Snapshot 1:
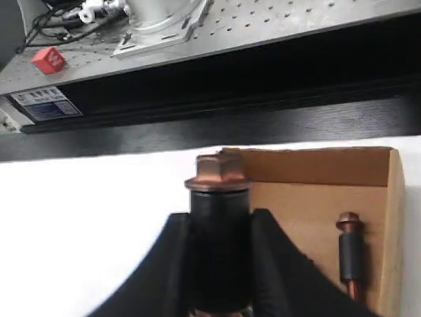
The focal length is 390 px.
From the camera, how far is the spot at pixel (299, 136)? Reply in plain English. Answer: I'd estimate 334 millimetres.
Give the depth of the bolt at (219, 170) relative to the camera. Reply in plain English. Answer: The depth is 110 millimetres.
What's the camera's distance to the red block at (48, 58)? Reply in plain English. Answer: Roughly 517 millimetres.
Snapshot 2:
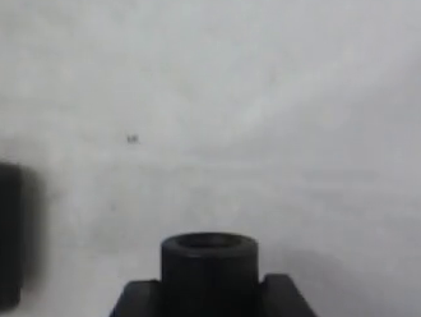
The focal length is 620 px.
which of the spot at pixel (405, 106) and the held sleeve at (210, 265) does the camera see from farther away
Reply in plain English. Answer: It's the spot at pixel (405, 106).
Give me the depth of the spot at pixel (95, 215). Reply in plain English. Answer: Roughly 180 millimetres from the viewpoint.
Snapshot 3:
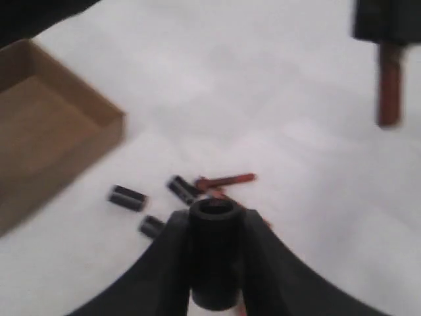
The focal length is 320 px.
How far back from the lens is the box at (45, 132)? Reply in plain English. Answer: About 353 millimetres from the camera.
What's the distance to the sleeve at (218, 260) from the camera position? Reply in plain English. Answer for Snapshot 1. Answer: The sleeve at (218, 260) sits about 108 millimetres away.
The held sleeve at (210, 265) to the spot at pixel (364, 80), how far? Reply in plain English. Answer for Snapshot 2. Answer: Around 86 millimetres.
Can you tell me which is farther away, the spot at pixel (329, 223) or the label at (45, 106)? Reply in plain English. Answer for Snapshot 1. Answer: The farther one is the label at (45, 106).
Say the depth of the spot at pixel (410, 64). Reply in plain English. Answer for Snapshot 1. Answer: Maybe 339 millimetres.
